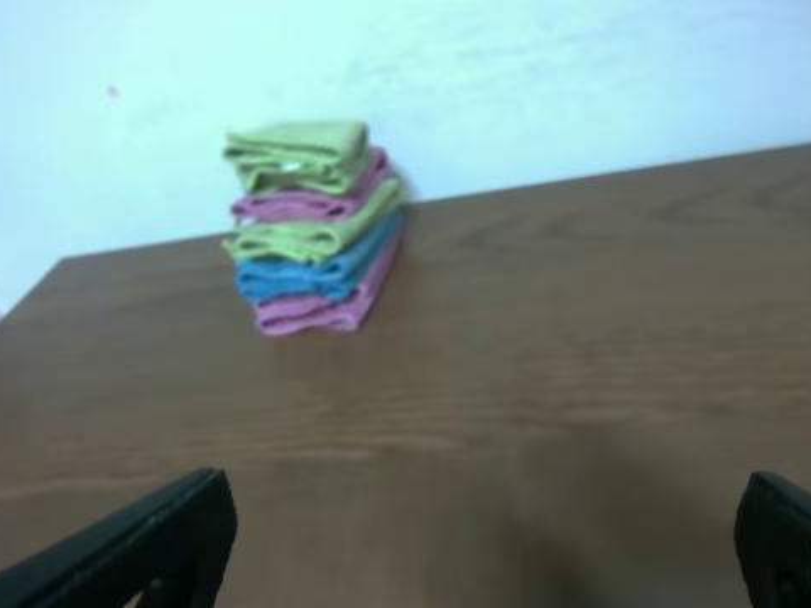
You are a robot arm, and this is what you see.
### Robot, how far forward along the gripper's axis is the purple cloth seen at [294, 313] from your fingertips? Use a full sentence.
Along the tool axis, the purple cloth seen at [294, 313] sits beyond the tool tip by 0.363 metres.

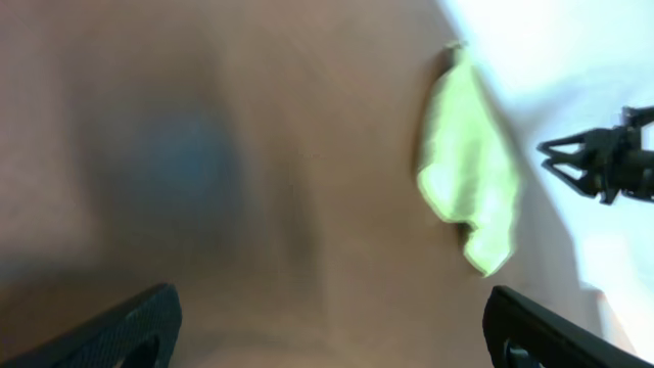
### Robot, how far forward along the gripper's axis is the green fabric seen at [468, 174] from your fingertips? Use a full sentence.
Along the tool axis, the green fabric seen at [468, 174] sits beyond the tool tip by 0.322 metres.

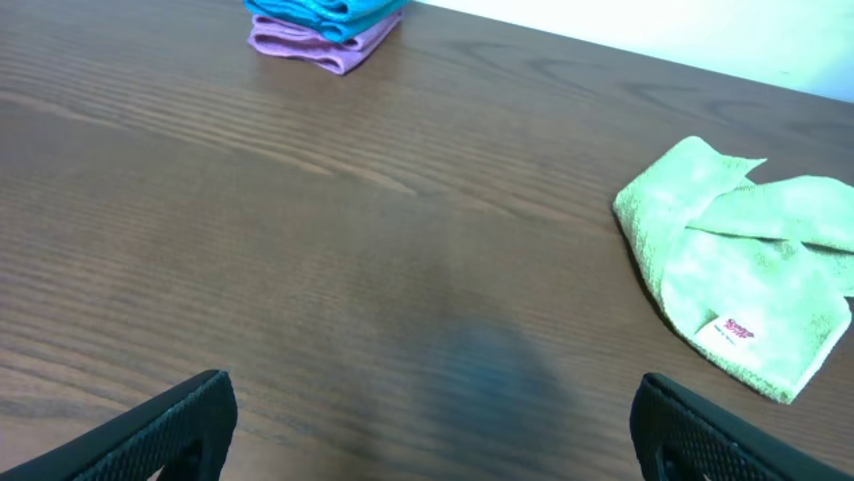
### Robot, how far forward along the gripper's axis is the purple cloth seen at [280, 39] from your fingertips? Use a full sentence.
Along the tool axis, the purple cloth seen at [280, 39] sits beyond the tool tip by 0.378 metres.

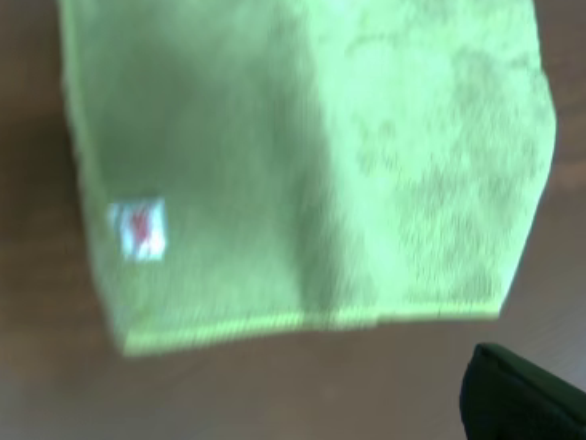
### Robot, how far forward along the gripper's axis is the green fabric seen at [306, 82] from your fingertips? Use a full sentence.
Along the tool axis, the green fabric seen at [306, 82] sits beyond the tool tip by 0.191 metres.

